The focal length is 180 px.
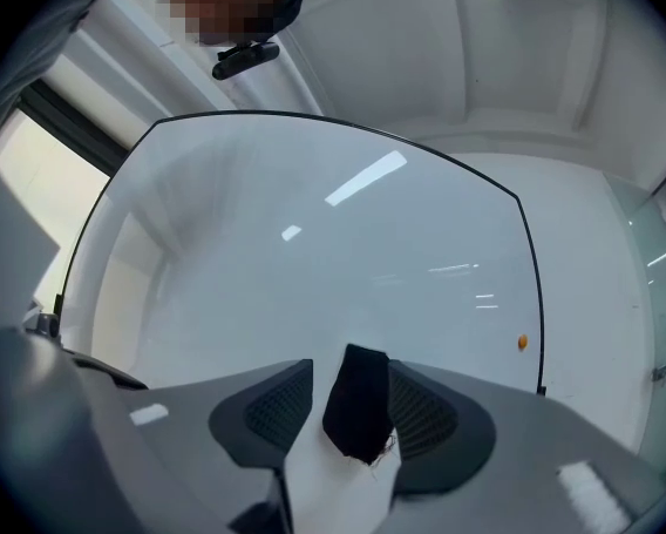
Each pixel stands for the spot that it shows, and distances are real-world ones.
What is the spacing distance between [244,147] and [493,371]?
67.0cm

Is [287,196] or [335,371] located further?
[287,196]

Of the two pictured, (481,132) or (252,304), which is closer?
(252,304)

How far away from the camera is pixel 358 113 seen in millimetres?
1428

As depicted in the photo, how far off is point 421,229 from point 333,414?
326mm

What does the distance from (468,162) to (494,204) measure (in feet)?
3.123

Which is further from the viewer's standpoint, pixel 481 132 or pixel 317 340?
pixel 481 132

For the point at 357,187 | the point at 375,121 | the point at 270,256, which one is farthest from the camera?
the point at 375,121

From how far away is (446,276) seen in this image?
0.899ft

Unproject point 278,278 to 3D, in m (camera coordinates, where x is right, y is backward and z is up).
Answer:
(-0.077, -0.245, -0.016)

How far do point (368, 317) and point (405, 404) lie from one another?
0.166 metres

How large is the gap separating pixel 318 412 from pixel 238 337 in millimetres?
145

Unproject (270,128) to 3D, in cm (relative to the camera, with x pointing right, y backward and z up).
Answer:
(-15.0, -34.4, 31.8)

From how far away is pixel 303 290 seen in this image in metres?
0.244

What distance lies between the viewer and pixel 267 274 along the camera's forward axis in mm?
246

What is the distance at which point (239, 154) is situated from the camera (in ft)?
1.020

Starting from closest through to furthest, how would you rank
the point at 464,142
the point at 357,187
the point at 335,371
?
the point at 335,371
the point at 357,187
the point at 464,142

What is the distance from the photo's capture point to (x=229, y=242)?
0.834 ft

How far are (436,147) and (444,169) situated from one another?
3.856 feet

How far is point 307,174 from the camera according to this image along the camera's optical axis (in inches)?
12.14

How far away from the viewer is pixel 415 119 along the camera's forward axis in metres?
1.315

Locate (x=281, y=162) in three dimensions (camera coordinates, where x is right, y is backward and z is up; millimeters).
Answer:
(-101, -312, 201)

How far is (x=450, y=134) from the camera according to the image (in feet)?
3.940
